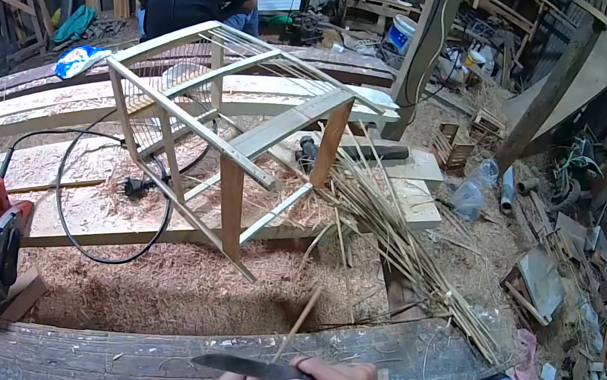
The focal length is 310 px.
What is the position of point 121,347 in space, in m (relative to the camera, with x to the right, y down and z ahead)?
(-0.244, 0.208, 0.327)

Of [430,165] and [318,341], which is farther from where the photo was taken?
[430,165]

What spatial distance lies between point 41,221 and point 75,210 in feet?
0.254

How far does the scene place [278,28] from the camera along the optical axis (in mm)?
2390

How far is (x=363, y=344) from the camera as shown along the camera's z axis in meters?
0.414

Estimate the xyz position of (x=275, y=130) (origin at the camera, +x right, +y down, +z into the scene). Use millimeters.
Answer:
(-29, -62, 323)

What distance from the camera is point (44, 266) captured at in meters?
0.688

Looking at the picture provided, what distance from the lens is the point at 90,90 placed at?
0.665 metres

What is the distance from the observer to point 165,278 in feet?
2.563

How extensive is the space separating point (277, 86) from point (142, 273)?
24.70 inches

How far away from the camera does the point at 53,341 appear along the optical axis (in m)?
0.296

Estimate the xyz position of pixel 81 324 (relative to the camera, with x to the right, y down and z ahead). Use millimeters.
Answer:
(-605, 352, 632)

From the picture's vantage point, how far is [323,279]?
3.245 ft

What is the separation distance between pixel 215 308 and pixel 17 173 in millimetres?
626

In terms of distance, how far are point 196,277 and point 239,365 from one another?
25.60 inches

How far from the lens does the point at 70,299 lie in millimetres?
657

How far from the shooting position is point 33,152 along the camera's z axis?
0.505m

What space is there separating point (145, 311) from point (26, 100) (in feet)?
2.351

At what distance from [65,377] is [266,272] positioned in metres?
0.675
